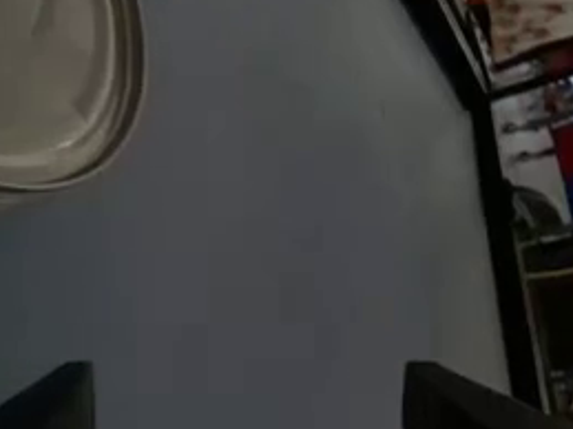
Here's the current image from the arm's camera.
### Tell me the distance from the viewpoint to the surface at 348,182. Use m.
0.343 m, roughly.

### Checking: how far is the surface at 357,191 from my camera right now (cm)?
Around 34.9 cm.

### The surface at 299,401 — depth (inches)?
I'd say 9.5 in.

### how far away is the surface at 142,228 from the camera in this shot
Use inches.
7.4 in or so.

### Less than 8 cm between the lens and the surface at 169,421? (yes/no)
No

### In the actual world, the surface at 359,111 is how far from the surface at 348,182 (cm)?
It comes to 5.7 cm.

